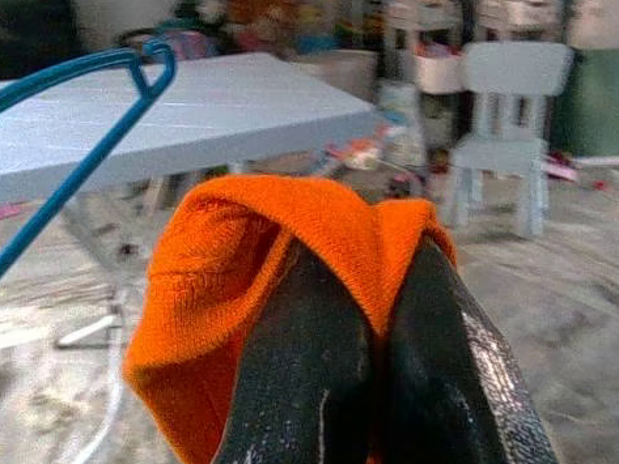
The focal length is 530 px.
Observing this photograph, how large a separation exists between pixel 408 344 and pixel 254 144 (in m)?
0.691

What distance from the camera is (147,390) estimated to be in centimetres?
8.6

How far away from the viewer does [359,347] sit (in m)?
0.062

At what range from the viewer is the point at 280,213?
0.244 feet

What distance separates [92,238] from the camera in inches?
36.34

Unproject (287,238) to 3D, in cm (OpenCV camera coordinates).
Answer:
(-0.3, 0.1, 7.9)

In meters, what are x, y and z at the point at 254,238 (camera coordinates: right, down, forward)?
(-0.009, 0.001, 0.083)

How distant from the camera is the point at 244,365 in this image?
64mm

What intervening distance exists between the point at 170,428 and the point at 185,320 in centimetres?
2.0

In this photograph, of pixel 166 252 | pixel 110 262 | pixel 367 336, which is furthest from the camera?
pixel 110 262

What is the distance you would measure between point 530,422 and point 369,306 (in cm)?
2.2

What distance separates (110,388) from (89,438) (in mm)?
144

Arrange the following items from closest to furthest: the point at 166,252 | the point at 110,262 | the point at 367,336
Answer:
the point at 367,336, the point at 166,252, the point at 110,262

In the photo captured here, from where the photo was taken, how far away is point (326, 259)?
0.069m

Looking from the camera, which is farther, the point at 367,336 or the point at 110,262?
the point at 110,262

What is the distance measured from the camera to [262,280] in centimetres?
8.1

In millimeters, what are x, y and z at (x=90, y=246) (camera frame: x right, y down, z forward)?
(-376, 24, 918)

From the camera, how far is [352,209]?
0.077 metres

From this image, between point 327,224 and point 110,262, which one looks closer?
point 327,224

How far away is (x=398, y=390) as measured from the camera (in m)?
0.062

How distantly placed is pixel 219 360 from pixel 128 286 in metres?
0.942

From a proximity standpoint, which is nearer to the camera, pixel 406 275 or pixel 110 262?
pixel 406 275

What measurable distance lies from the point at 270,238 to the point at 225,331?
1.6 centimetres
